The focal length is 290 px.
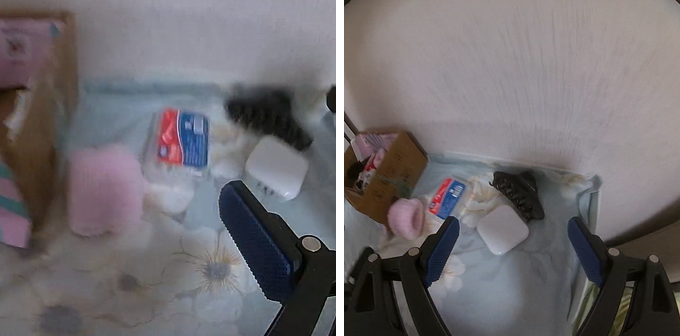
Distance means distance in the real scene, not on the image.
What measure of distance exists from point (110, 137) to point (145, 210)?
0.277 ft

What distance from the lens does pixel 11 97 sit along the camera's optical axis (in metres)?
0.281

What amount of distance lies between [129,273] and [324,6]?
0.343 metres

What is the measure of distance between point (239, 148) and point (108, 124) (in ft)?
0.431

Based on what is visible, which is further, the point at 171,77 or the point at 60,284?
the point at 171,77

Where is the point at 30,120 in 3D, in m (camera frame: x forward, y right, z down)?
(0.161, -0.083, -0.027)

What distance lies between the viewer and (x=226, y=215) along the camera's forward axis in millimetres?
109

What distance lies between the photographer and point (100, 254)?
195 mm

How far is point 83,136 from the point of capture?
26.4 centimetres

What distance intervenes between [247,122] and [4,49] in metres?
0.272

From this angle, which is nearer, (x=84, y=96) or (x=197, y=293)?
(x=197, y=293)

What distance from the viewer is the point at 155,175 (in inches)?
9.65

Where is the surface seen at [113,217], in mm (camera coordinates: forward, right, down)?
(214, -39, 38)

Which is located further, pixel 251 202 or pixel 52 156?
pixel 52 156

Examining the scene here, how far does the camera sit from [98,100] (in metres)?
0.300

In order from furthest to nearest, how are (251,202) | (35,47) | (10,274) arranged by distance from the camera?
(35,47), (10,274), (251,202)

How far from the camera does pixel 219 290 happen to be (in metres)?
0.191

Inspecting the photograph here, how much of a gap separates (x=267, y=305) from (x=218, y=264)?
0.051 m

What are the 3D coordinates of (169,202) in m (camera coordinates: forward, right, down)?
(0.231, 0.002, 0.027)

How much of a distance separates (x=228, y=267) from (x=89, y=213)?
0.112 meters

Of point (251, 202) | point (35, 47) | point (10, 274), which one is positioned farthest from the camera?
point (35, 47)

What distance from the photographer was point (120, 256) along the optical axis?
197 millimetres

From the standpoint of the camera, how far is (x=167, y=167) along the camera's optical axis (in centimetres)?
25.3
